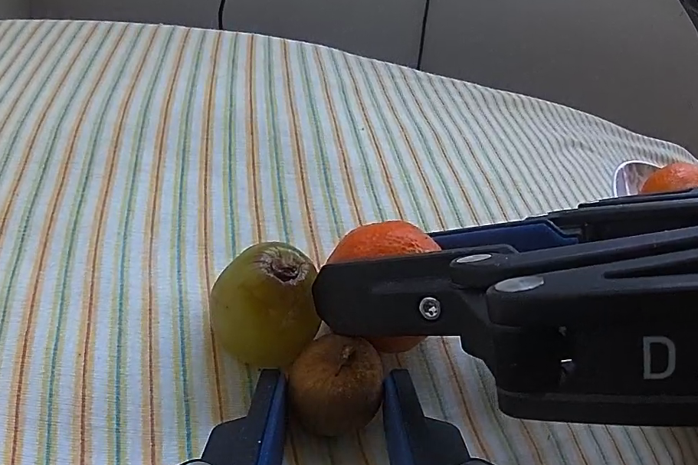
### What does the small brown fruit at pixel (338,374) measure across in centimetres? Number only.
2.4

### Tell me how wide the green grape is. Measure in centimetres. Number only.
2.8

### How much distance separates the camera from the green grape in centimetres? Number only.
11.6

